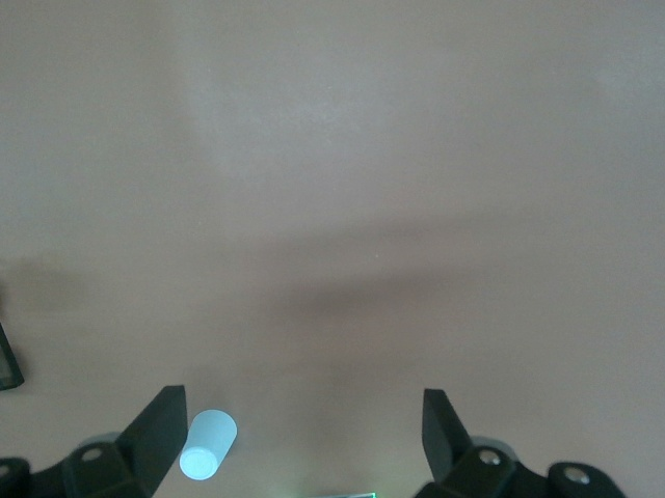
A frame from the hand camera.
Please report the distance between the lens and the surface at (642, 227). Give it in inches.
23.6 inches.
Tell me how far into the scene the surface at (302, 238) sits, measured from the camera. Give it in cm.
59.9 centimeters.
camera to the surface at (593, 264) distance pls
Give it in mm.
610 millimeters.
